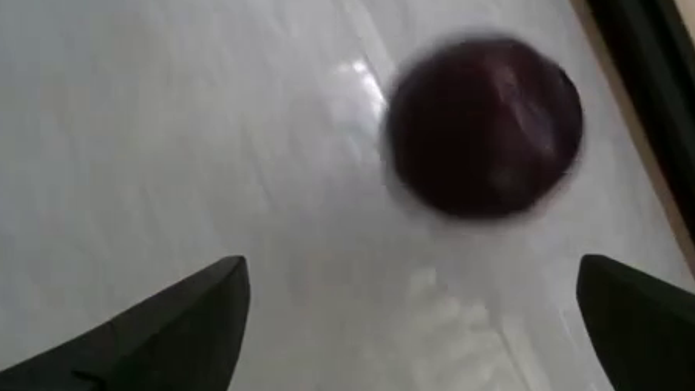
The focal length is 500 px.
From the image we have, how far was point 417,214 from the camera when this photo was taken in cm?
22.2

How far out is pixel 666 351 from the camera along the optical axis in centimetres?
7.7

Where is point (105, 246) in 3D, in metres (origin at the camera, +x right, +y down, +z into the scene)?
(-0.105, 0.022, 0.222)

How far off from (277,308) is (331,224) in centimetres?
4.3

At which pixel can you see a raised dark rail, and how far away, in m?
(671, 115), 0.213 m

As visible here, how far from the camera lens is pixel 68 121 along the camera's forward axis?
225 millimetres

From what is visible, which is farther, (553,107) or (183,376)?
(553,107)

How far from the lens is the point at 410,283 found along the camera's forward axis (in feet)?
0.723

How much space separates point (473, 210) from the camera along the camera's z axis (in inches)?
7.63

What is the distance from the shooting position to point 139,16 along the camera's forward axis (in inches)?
8.99

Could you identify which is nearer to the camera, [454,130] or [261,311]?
[454,130]

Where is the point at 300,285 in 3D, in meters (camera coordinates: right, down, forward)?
(-0.020, 0.039, 0.220)

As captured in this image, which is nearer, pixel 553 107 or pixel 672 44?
pixel 553 107

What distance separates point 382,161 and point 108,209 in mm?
121

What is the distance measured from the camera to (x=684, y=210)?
21.9cm

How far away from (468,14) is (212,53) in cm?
11.7

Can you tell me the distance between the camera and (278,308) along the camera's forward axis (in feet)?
0.721
